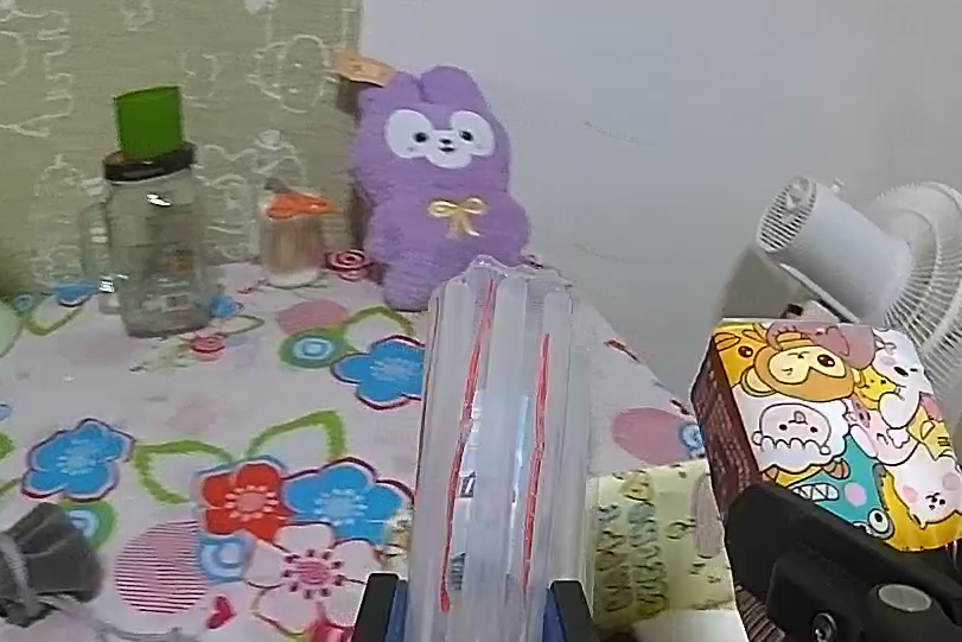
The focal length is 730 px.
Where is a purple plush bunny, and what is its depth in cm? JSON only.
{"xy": [439, 197], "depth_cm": 55.8}
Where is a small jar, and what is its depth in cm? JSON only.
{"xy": [294, 245], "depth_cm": 58.5}
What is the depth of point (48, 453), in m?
0.405
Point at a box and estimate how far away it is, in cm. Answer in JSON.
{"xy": [650, 541], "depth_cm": 26.4}
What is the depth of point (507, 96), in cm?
65.6
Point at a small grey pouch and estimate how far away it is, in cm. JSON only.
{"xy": [39, 565], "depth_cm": 28.8}
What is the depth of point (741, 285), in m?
0.864
